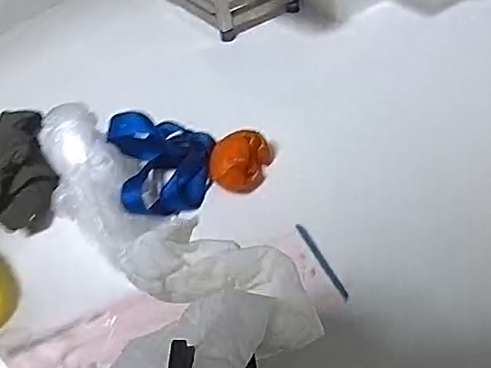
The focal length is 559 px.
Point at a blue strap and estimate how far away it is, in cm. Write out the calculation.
Location: (160, 168)
Edges: (152, 216), (163, 121)
Apparent size = sqrt((163 - 152)^2 + (216 - 121)^2) = 96 px
True size ≈ 5.7 cm
Depth = focal length * true size / apparent size = 559 * 5.7 / 96 = 33.2 cm
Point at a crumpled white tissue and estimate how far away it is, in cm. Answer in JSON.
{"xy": [233, 305], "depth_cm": 14.3}
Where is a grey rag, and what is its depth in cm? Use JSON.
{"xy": [15, 187], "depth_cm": 34.2}
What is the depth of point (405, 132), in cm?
34.1
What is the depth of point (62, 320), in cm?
29.8
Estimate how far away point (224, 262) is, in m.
0.160
